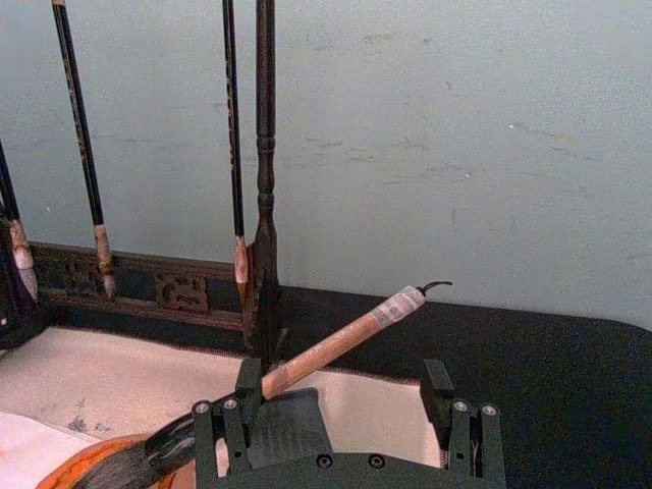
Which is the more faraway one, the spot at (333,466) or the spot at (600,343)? spot at (600,343)
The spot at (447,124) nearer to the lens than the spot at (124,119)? yes
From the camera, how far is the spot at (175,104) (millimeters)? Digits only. 468
